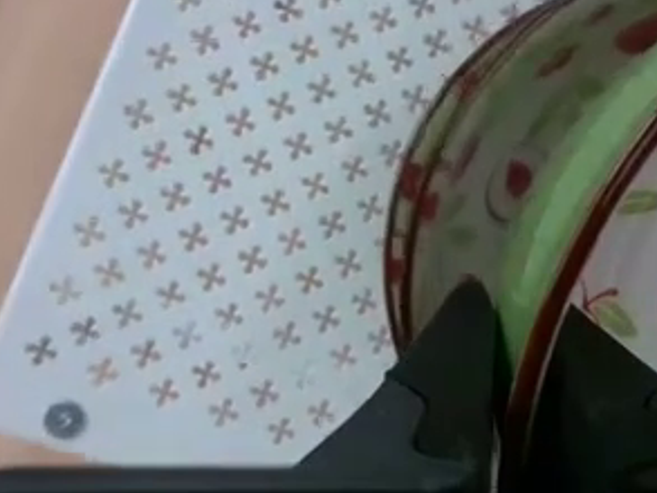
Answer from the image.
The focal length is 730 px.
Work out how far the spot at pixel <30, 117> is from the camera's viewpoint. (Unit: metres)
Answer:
0.33 metres.
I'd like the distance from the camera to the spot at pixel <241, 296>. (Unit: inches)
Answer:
8 inches.
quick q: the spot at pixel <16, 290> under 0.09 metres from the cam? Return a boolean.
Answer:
False
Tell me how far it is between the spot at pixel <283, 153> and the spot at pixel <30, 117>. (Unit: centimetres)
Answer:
18 centimetres.
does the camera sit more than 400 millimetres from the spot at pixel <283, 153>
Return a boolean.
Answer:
False
